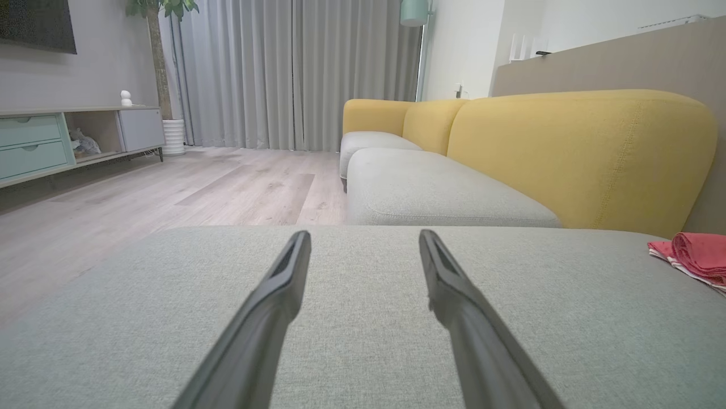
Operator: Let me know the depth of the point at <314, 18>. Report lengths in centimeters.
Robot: 310.5 cm
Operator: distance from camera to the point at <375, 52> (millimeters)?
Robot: 3270 mm
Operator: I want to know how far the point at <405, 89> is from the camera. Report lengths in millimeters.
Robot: 3441 mm
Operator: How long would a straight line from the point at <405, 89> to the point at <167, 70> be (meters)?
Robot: 2.696 m
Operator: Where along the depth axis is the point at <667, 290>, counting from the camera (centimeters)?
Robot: 33.2 cm
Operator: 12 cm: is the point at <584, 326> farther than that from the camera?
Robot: yes
